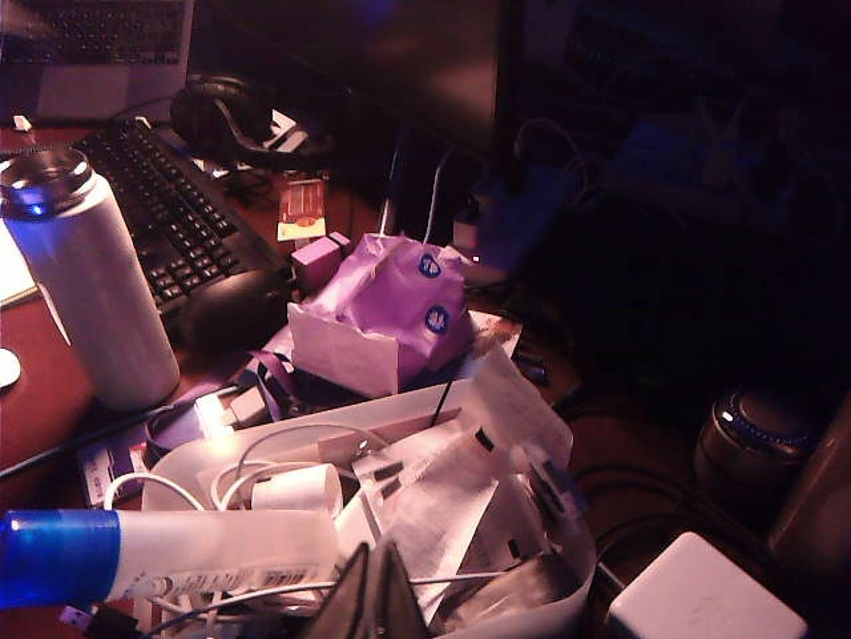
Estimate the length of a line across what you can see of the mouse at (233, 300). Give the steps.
True size ~ 6.5 cm
Opposite edges: (233, 274), (233, 349)
Size in the image = 349 - 274 = 75 px
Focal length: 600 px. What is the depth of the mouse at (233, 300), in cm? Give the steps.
Depth = focal length * true size / size in the image = 600 * 6.5 / 75 = 52.0 cm
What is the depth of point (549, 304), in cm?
57.2
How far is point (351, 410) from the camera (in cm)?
38.0
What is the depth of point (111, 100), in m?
0.920
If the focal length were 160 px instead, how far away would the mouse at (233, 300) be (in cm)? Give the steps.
Depth = focal length * true size / size in the image = 160 * 6.5 / 75 = 13.9 cm
